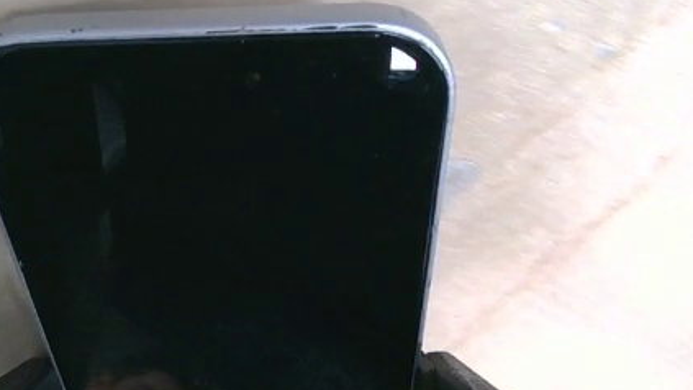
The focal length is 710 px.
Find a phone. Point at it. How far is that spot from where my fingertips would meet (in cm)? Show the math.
Where the fingertips would meet: at (243, 367), depth ≈ 14.8 cm
Phone: at (210, 143), depth ≈ 10.5 cm
Ahead = object depth - fingertip depth = 10.5 - 14.8 = -4.3 cm
Right of the fingertips ≈ -0.3 cm
Down from the fingertips ≈ -4.0 cm
Straight-line distance = sqrt(ahead^2 + right^2 + down^2) = sqrt((-4.3)^2 + (-0.3)^2 + (-4.0)^2) = 5.9 cm
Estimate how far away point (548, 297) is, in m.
0.19
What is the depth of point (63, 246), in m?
0.12
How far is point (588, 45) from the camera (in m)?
0.14
